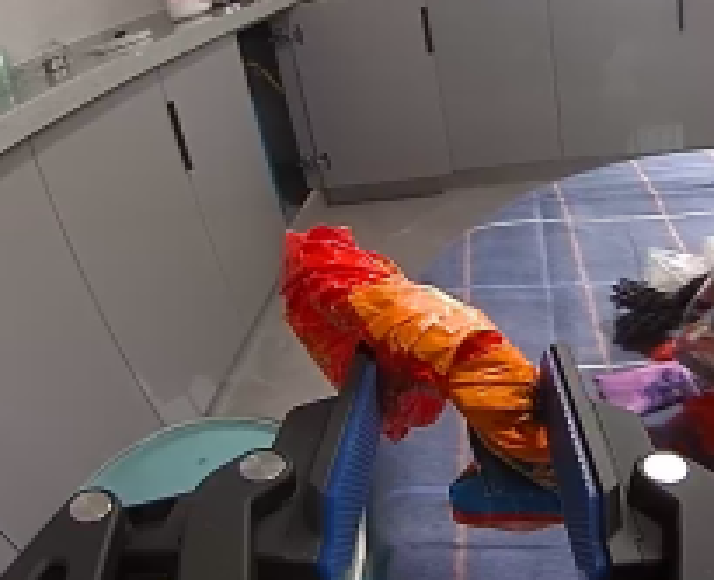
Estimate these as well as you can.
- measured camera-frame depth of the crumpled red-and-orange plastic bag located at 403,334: 4.3 inches.
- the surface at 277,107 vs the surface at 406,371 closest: The surface at 406,371.
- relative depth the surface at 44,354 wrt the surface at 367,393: 25.9 inches.
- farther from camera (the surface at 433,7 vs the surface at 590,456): The surface at 433,7.
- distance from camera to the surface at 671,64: 61.3 inches.
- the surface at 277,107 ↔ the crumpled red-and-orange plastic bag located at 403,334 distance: 76.9 inches.
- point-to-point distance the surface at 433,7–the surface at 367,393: 70.2 inches.
